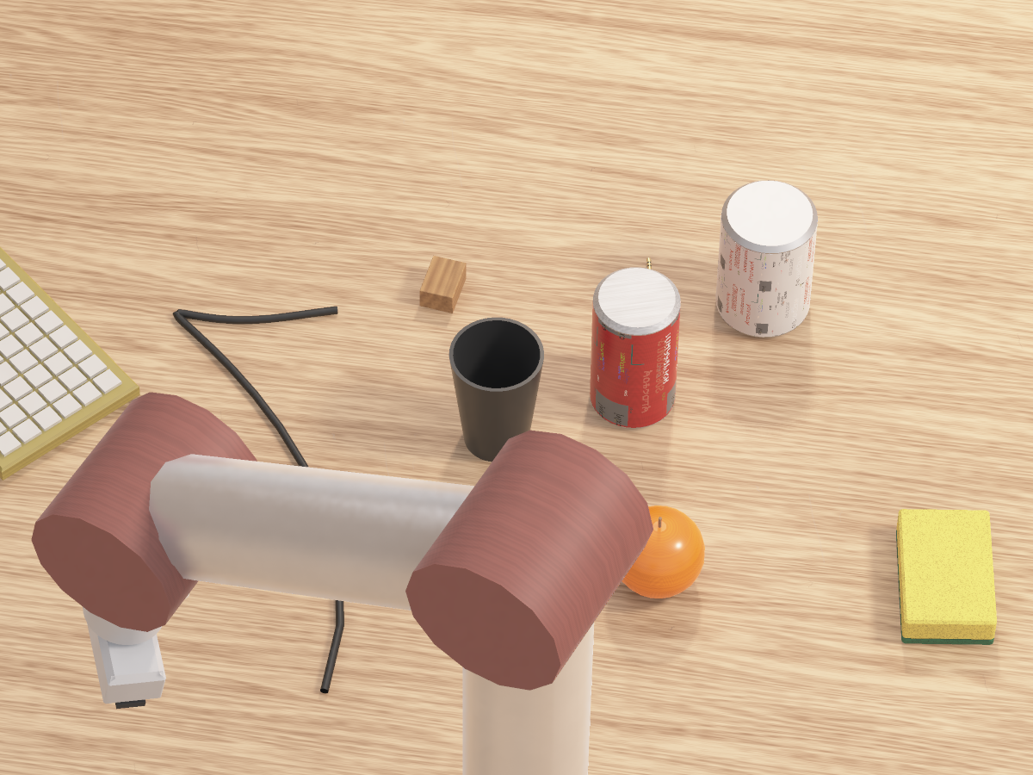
depth to the cup @ (495, 381):
10.8 ft
depth reading for the block @ (442, 284):
11.0 ft
straight-line distance the block @ (442, 284) to point (976, 517):
1.5 ft
